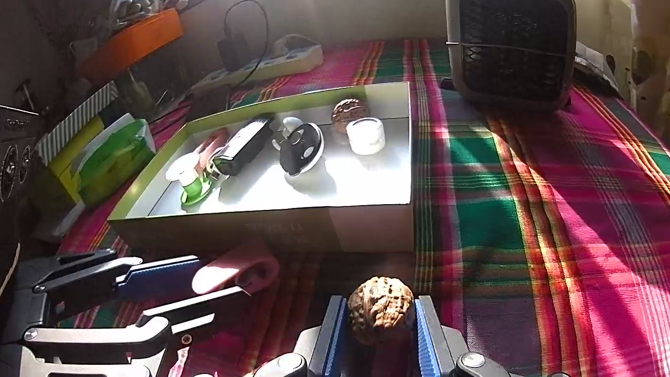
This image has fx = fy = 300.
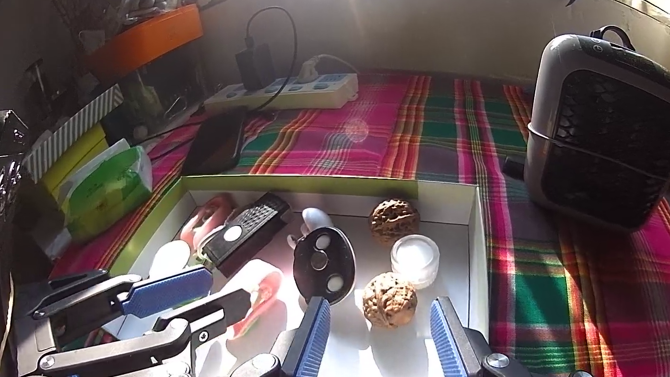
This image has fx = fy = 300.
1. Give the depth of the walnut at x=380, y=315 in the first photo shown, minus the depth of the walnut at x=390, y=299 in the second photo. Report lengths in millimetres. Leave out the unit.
-32
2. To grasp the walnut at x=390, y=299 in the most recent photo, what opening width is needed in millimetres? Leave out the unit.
28
